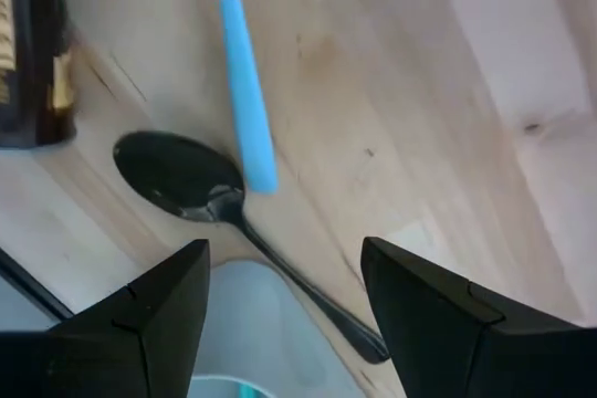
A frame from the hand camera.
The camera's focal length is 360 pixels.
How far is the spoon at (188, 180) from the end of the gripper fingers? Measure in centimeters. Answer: 8.5 cm
